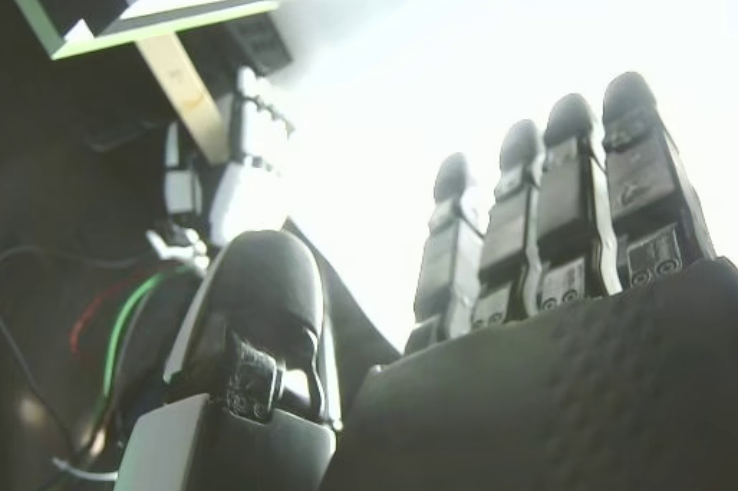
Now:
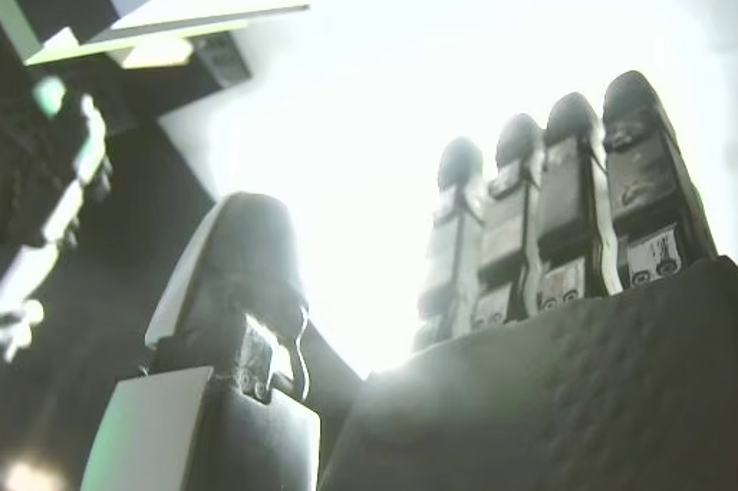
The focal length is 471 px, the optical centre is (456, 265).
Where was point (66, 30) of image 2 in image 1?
[81, 23]
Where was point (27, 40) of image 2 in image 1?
[50, 35]
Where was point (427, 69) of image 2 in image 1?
[468, 44]
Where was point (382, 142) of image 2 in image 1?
[423, 124]
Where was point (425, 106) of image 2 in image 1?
[467, 85]
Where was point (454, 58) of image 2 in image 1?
[496, 31]
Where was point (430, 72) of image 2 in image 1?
[471, 47]
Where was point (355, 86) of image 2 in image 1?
[394, 66]
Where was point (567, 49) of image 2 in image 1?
[621, 15]
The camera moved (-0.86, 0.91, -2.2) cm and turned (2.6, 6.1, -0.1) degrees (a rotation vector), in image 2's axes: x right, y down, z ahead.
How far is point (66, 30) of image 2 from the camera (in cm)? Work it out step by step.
Same point in image 1: (81, 23)
Lens distortion: small
Corrected for the turn = (81, 23) rotated by (-2.6, -6.1, 0.1) degrees = (2, 27)
Shift in x = 2 - 66 = -64 px
Pixels from centre = 2 - 456 = -454 px
Depth = (focal length * move right - pixels from centre * move ahead) / shift = (471 * (-0.86) - (-454) * (-2.2)) / (-64) = (-405.06 - 998.8) / (-64) = -1403.86 / (-64) = 21.9 cm
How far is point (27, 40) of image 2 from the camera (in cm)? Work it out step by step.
Same point in image 1: (50, 35)
Lens distortion: too large to triangulate
Depth ≈ 23.9 cm
